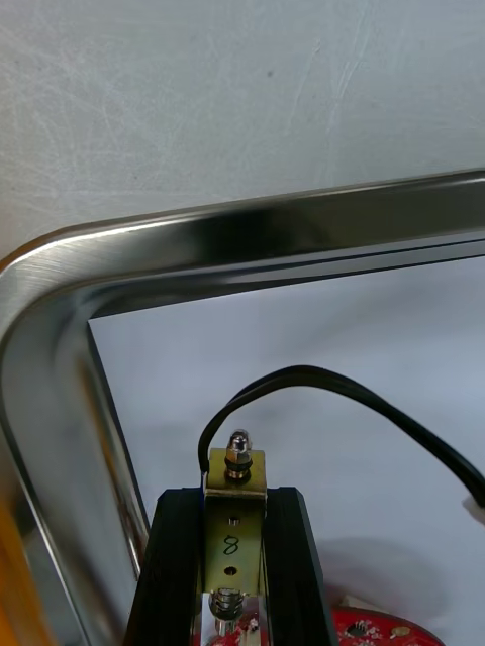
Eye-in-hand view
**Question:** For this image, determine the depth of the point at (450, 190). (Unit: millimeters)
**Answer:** The camera is 75 mm from the point at (450, 190).

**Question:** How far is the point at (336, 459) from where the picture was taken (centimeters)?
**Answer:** 12.7 cm.

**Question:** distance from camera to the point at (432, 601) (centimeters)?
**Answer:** 15.0 cm or so.

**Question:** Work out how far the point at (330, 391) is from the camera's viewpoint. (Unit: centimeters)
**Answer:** 11.9 cm or so.

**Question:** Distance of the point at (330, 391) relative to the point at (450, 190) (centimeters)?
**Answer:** It's about 6.5 cm.

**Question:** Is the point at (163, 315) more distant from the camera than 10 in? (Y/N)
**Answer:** N

